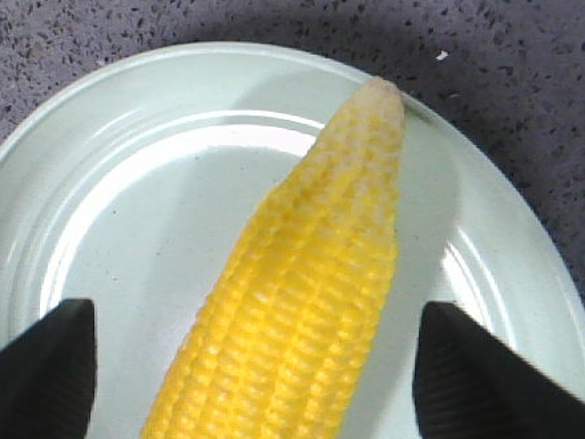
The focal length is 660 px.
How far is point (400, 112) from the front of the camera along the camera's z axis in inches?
6.03

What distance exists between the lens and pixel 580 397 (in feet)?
0.528

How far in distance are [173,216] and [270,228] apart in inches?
2.11

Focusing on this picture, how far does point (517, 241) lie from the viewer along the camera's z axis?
16.3 cm

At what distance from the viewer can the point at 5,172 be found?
20.0cm

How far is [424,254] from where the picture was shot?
0.589 feet

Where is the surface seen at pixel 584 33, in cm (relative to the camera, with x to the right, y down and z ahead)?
(7.7, -4.9, 17.4)

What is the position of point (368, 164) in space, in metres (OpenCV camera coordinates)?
(0.018, -0.013, 0.151)

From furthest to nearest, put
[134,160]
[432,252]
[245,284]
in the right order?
[134,160] > [432,252] > [245,284]

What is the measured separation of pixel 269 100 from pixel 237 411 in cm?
8.2

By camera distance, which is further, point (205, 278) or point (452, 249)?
point (205, 278)

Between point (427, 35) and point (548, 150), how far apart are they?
1.79 inches

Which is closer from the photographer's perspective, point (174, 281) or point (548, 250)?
point (548, 250)

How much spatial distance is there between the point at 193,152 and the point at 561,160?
0.338ft

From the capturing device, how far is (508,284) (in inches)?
6.68

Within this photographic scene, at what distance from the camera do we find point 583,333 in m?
0.157

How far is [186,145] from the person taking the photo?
0.195m

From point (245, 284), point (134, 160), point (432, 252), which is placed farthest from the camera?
point (134, 160)

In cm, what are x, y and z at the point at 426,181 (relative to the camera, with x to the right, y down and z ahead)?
(3.4, -1.0, 16.9)

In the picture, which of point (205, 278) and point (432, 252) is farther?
point (205, 278)

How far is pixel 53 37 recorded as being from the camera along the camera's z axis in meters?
0.218

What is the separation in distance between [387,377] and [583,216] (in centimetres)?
6.8

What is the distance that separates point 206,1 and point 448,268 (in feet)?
0.357
